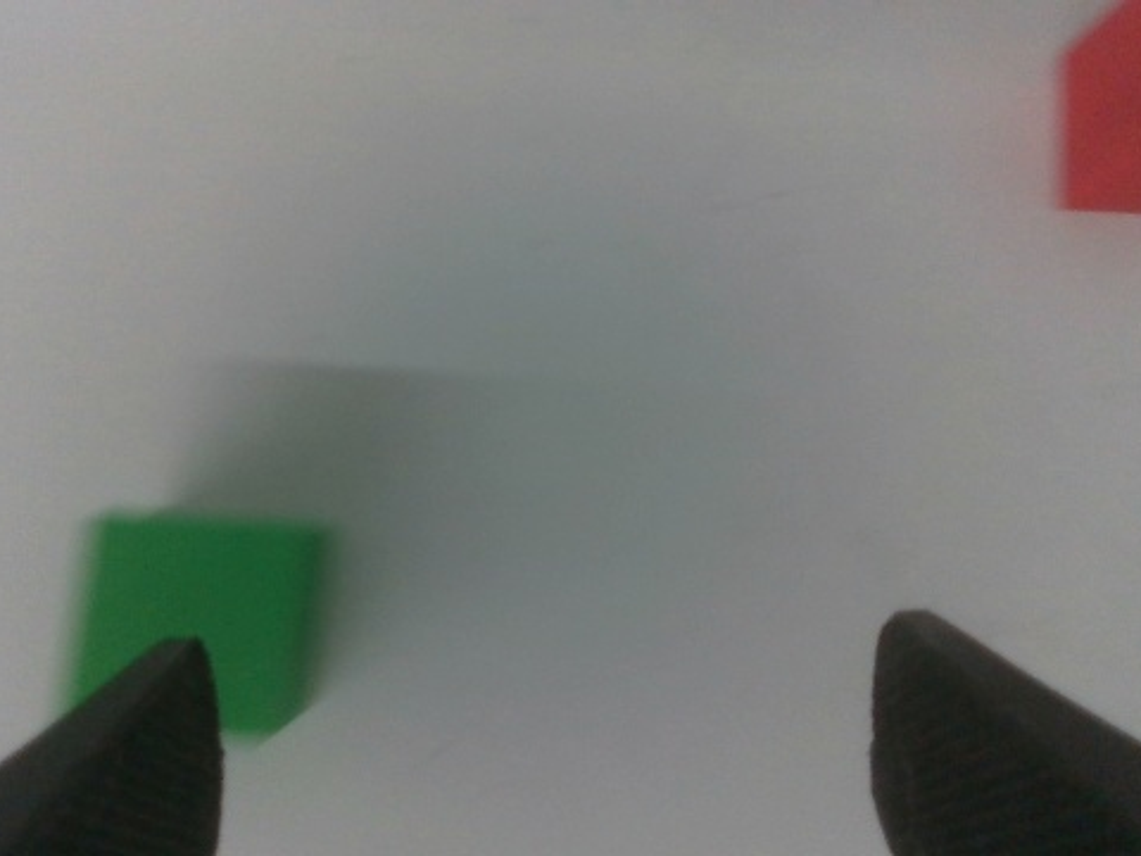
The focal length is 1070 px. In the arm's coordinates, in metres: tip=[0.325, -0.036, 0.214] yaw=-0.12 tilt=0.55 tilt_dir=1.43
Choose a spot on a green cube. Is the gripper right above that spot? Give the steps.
Green cube: pixel (207, 578)
Going straight down, the gripper lands at: (541, 643)
Offset right in the picture ≈ -0.080 m
Offset up in the picture ≈ 0.021 m
Picture right, in the arm's axes = (cos(yaw), sin(yaw)) = (cos(-0.12), sin(-0.12)) = (0.993, -0.120)
Picture up, in the arm's axes = (-sin(yaw), cos(yaw)) = (0.120, 0.993)
Move = offset right * picture right + offset up * picture up = -0.080 * (0.993, -0.120) + 0.021 * (0.120, 0.993) = (-0.077, 0.030) m
Goal = tip + move = (0.325, -0.036) + (-0.077, 0.030) = (0.248, -0.006) m
Length of the move = sqrt((-0.077)^2 + 0.030^2) = 0.083 m
Lined up (within 0.02 m)? 0.083 >= 0.02, so no
